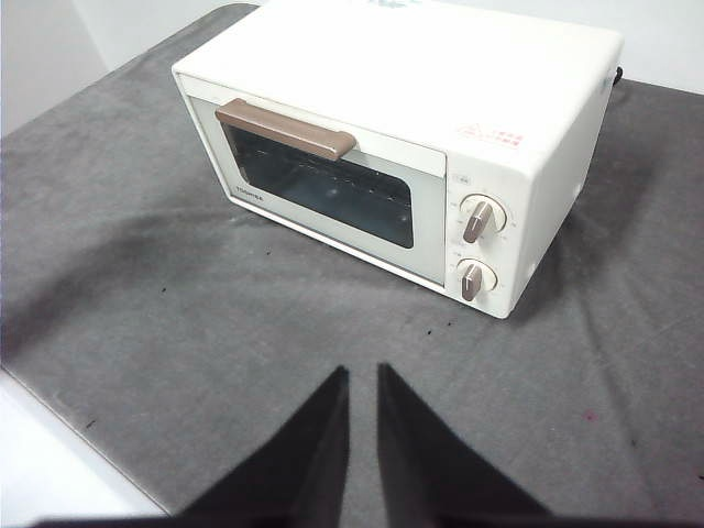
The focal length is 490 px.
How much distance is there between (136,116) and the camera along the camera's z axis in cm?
80.9

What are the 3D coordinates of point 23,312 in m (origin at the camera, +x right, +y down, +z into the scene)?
(-0.383, 0.057, 0.565)

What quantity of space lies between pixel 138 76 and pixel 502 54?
28.48 inches

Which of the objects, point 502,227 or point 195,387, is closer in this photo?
point 502,227

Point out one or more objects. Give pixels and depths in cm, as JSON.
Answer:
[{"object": "oven", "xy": [441, 77], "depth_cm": 40.7}]

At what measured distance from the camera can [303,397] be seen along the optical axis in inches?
18.13

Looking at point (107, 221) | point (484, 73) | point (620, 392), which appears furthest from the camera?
point (107, 221)

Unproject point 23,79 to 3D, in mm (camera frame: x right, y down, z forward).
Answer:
(-914, -496, 1343)

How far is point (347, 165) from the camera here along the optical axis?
0.44m

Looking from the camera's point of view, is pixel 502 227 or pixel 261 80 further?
pixel 261 80

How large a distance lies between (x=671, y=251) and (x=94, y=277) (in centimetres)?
64.4

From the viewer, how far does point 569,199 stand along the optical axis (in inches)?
19.56

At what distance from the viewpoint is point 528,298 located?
0.50 meters

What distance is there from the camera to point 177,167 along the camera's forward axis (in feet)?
2.33

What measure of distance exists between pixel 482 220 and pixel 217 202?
0.40m

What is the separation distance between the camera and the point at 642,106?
680 mm

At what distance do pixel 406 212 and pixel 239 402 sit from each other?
235 mm

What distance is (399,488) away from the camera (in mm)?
91
